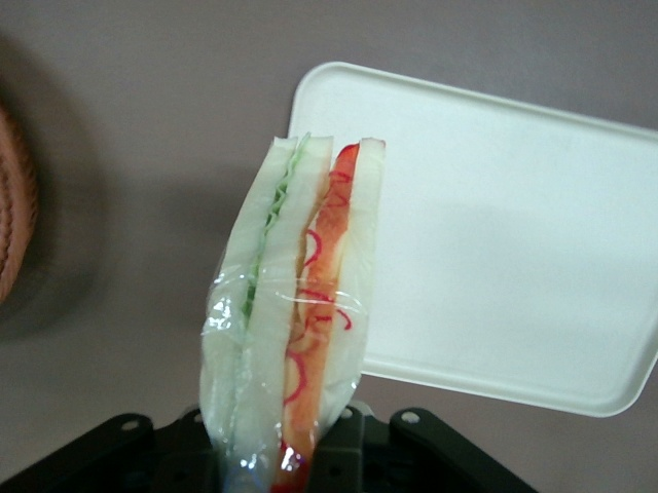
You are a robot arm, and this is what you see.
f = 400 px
[request] From this vantage point, how far off is the surface at (192, 104) in inches?
[reply] 13.1 in
[request] What's the camera depth reading for the surface at (109, 65) in inches?
[reply] 12.8 in
[request] Give a pixel on the sandwich, and its distance along the optical axis in inches.
[reply] (293, 309), 4.3 in
[request] Where in the image do you see the tray, and how far from the camera (in inches)?
[reply] (494, 227), 13.9 in
